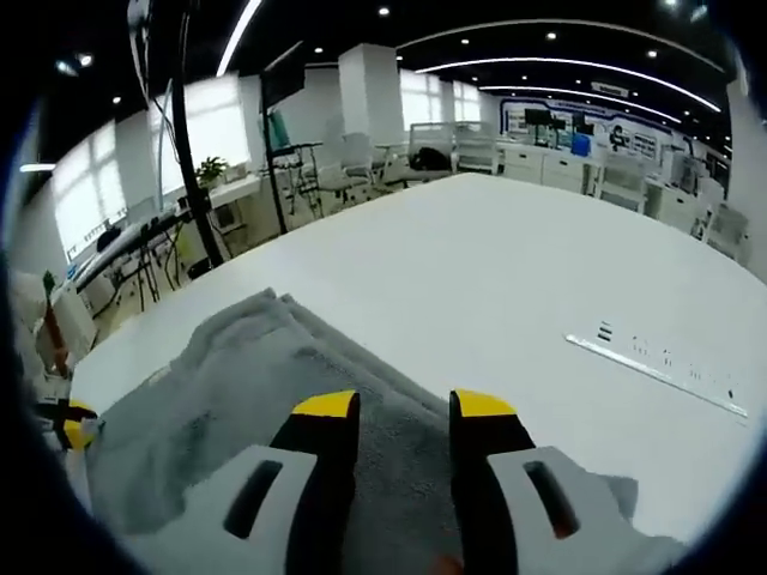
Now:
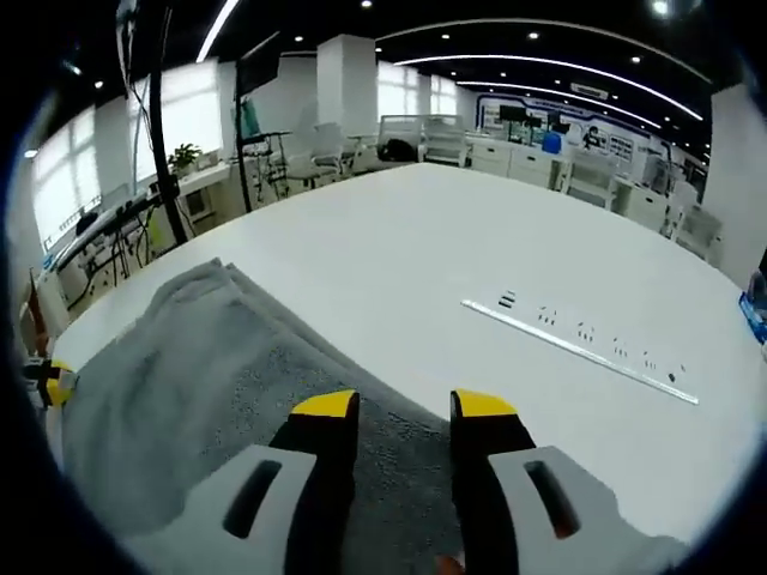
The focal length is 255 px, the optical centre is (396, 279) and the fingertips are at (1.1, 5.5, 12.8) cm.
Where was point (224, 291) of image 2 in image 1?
[286, 332]
